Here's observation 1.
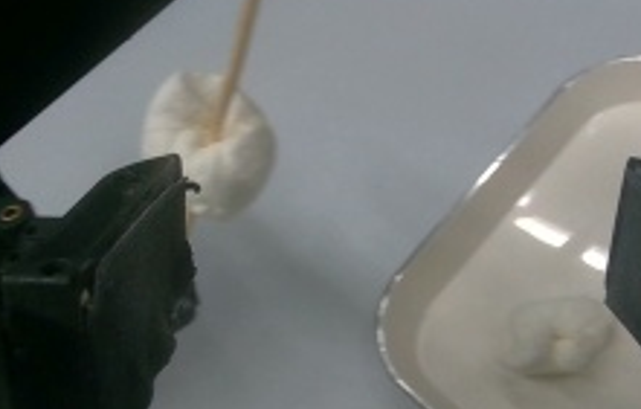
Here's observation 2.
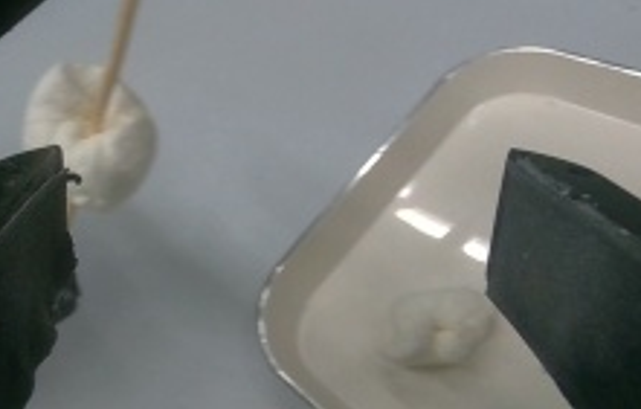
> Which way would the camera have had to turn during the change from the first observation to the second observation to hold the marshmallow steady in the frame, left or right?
Left
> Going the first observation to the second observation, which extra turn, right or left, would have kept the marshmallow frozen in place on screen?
Left
